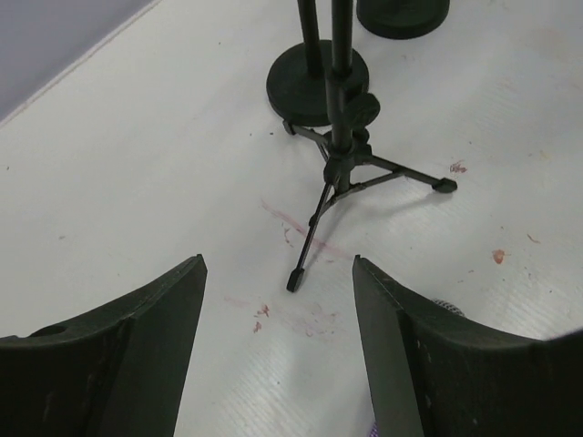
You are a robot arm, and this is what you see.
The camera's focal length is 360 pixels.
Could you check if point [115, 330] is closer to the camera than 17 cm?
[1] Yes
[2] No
[1] Yes

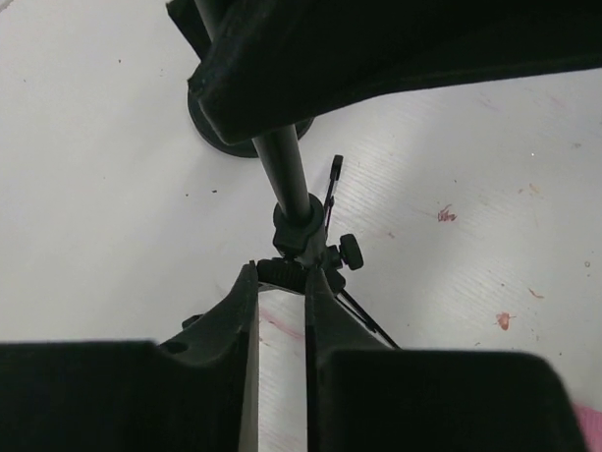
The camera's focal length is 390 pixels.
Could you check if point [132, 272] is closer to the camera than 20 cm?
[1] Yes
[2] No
[2] No

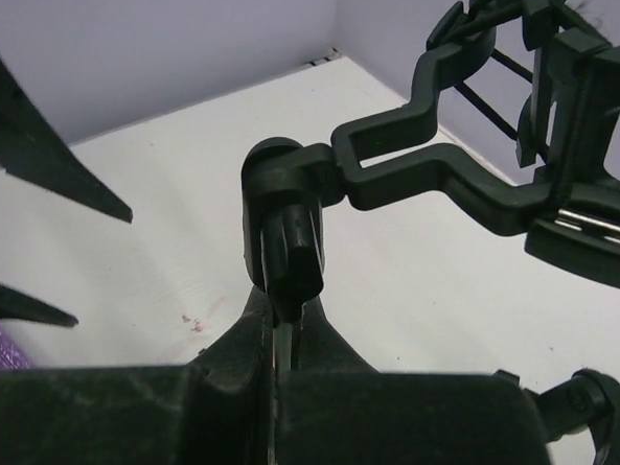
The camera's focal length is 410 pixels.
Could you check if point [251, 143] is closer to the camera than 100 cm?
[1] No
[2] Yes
[2] Yes

